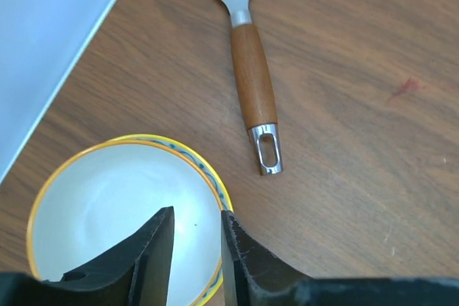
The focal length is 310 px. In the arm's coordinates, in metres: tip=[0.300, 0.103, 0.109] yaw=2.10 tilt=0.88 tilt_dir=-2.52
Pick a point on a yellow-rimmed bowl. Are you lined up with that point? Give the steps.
Yellow-rimmed bowl: pixel (99, 197)
Going straight down, the gripper lands at: (208, 206)
Error right in the picture ~ -0.067 m
Error up in the picture ~ 0.006 m
Picture right, in the arm's axes = (cos(yaw), sin(yaw)) = (cos(2.10), sin(2.10)) = (-0.505, 0.863)
Picture up, in the arm's axes = (-sin(yaw), cos(yaw)) = (-0.863, -0.505)
Move = error right * picture right + error up * picture up = -0.067 * (-0.505, 0.863) + 0.006 * (-0.863, -0.505) = (0.029, -0.061) m
Goal = tip + move = (0.300, 0.103) + (0.029, -0.061) = (0.329, 0.042) m
Distance to move = sqrt(0.029**2 + (-0.061)**2) = 0.068 m
Lined up (within 0.02 m)? 0.068 >= 0.02, so no
